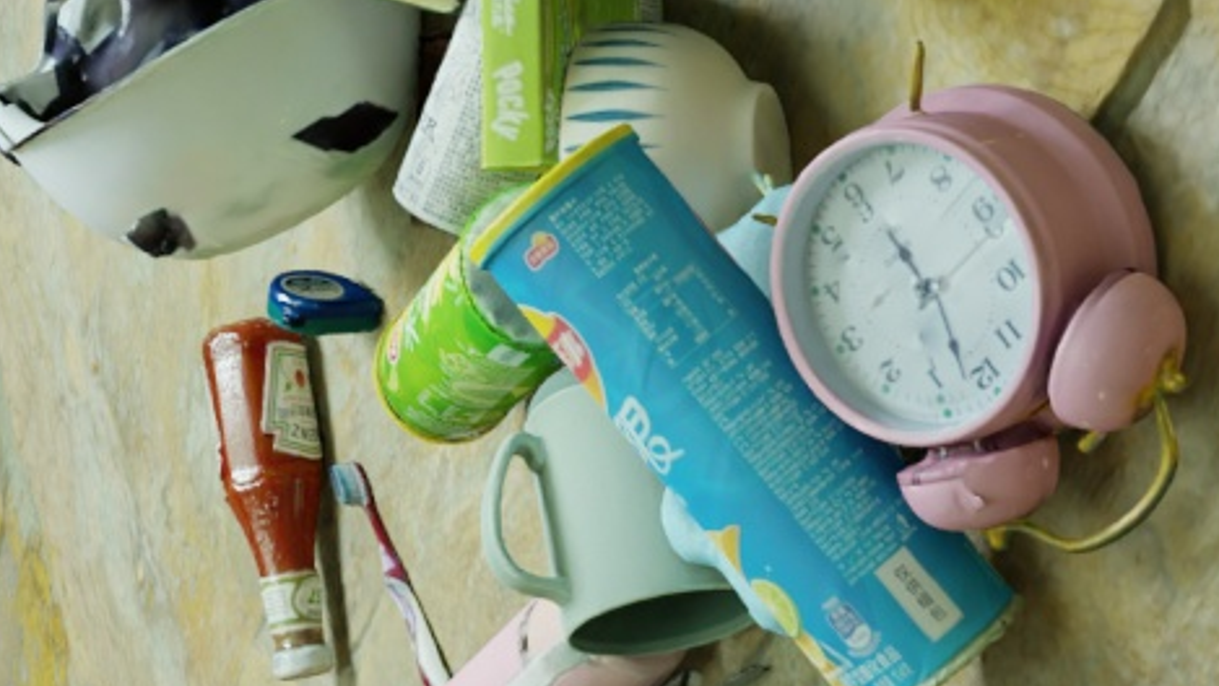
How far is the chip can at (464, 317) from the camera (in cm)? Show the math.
Edge pixels: (533, 189), (376, 389)
Real size across the line of sight ≈ 11.0 cm
Size in the image = √((533 - 376)² + (389 - 189)²) = 254 px
Focal length ≈ 2380 px
Distance from the camera = focal length × real size / size in the image = 2380 × 11.0 / 254 = 103.1 cm
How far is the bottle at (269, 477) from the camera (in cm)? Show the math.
Edge pixels: (253, 318), (304, 677)
Real size across the line of sight ≈ 20.8 cm
Size in the image = √((304 - 253)² + (677 - 318)²) = 363 px
Distance from the camera = focal length × real size / size in the image = 2380 × 20.8 / 363 = 136.4 cm
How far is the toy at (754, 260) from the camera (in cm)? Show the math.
Edge pixels: (760, 174), (760, 627)
Real size across the line of sight ≈ 16.3 cm
Size in the image = 627 - 174 = 453 px
Distance from the camera = focal length × real size / size in the image = 2380 × 16.3 / 453 = 85.6 cm
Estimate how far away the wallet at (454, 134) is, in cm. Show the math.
Edge pixels: (476, 15), (400, 207)
Real size across the line of sight ≈ 9.9 cm
Size in the image = √((476 - 400)² + (207 - 15)²) = 206 px
Distance from the camera = focal length × real size / size in the image = 2380 × 9.9 / 206 = 114.4 cm
